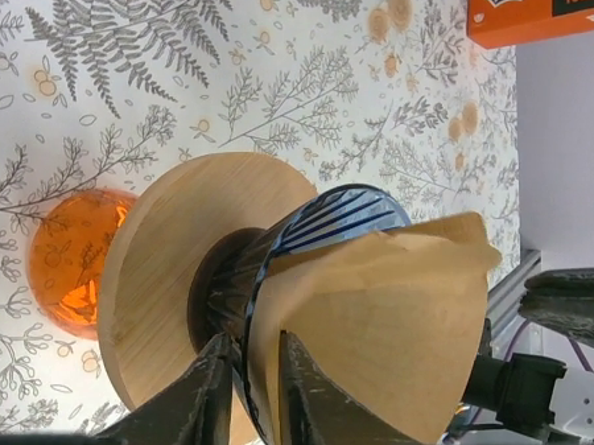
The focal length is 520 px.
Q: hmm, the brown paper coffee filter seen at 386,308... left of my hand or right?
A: Right.
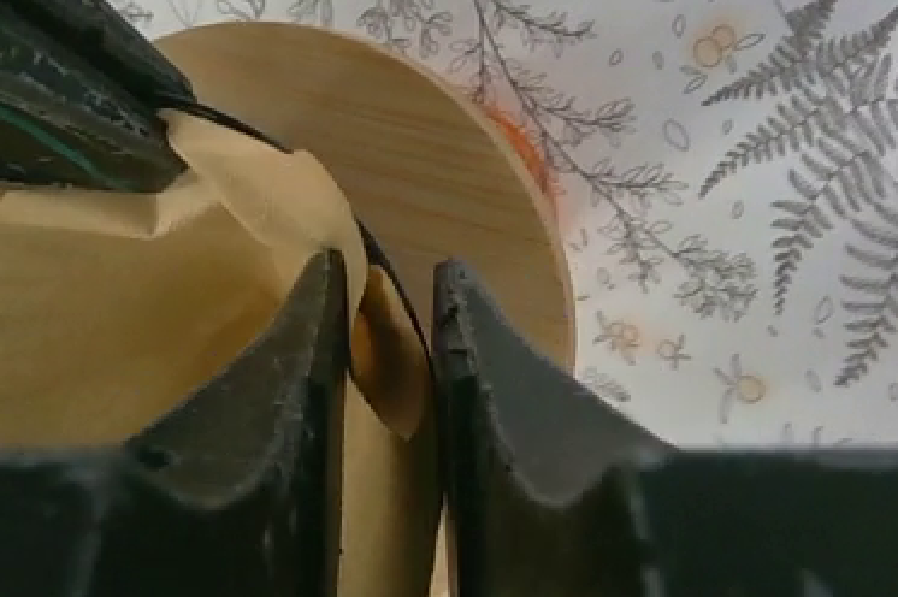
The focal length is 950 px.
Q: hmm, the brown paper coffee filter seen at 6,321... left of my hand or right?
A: Left.
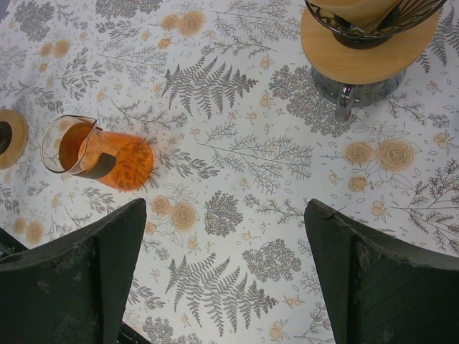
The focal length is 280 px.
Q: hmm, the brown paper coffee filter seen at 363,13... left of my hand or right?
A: Right.
